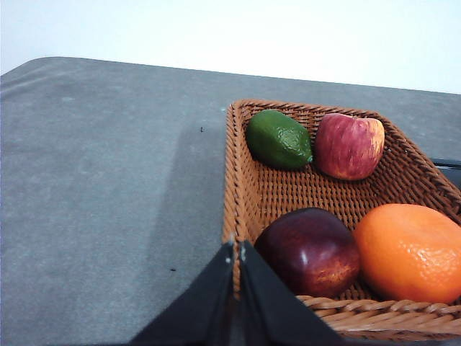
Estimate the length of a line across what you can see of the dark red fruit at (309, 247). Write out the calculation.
Real size ≈ 5.9 cm
Endpoints: (282, 216), (345, 289)
Size in the image = √((345 − 282)² + (289 − 216)²) = 96 px
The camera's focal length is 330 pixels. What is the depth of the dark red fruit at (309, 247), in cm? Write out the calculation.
Distance from the camera = focal length × real size / size in the image = 330 × 5.9 / 96 = 20.3 cm
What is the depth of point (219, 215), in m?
0.316
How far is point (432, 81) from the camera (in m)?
0.719
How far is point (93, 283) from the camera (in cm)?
24.0
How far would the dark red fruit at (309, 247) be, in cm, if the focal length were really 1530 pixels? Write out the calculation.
Distance from the camera = focal length × real size / size in the image = 1530 × 5.9 / 96 = 94.0 cm
